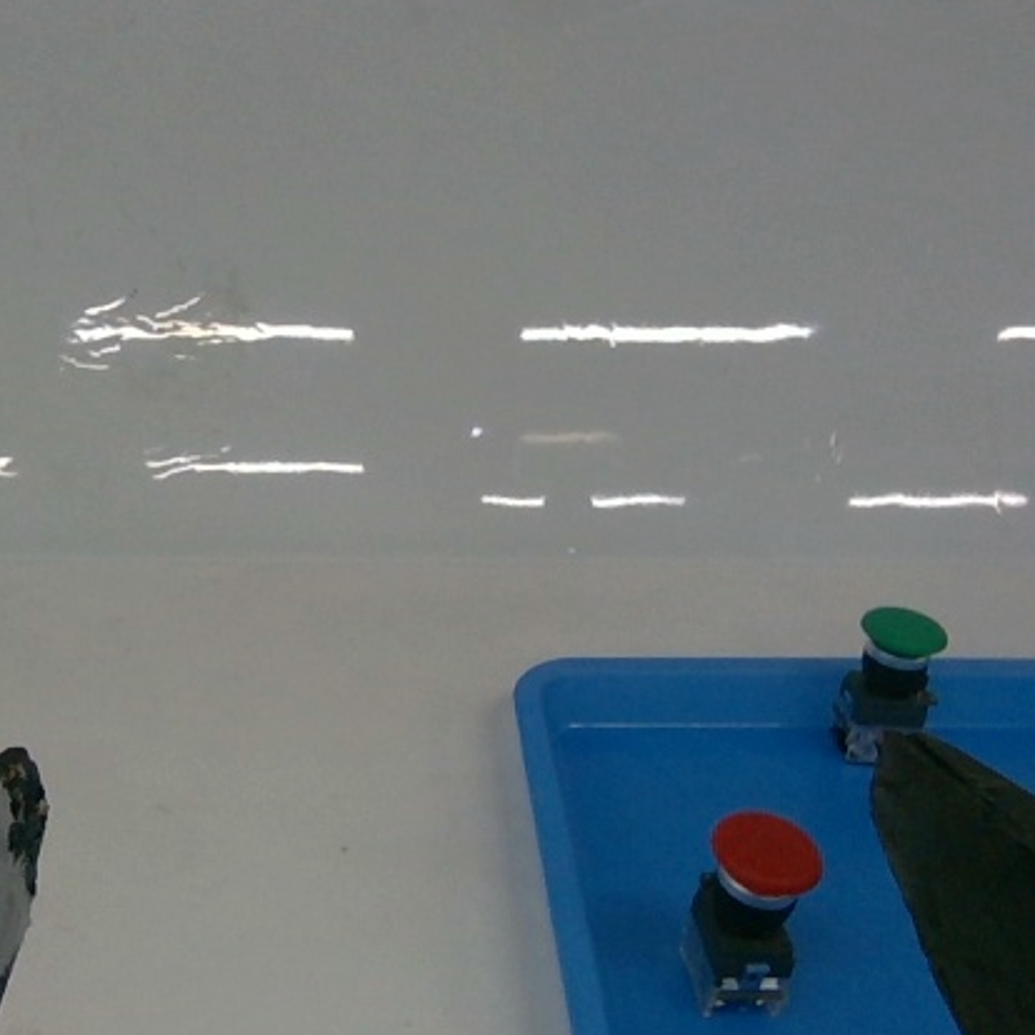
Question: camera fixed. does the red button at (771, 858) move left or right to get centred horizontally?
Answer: left

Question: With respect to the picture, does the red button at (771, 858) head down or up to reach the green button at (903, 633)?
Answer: up

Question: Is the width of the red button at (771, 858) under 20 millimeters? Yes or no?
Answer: no

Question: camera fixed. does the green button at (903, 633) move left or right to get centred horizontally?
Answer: left

